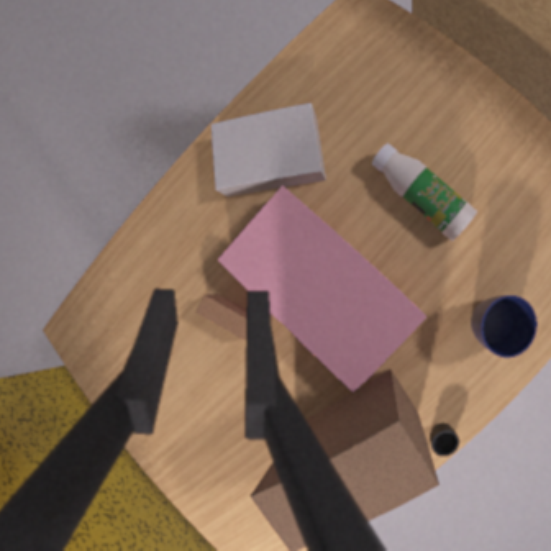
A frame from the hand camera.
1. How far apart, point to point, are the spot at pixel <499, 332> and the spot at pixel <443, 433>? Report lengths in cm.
13 cm
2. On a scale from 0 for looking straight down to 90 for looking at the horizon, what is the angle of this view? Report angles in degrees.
14°
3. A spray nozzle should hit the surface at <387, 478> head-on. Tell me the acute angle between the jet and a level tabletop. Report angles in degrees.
90°
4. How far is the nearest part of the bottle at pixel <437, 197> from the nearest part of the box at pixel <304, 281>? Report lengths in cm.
8 cm
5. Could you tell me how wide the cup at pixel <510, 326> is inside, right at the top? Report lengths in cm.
6 cm
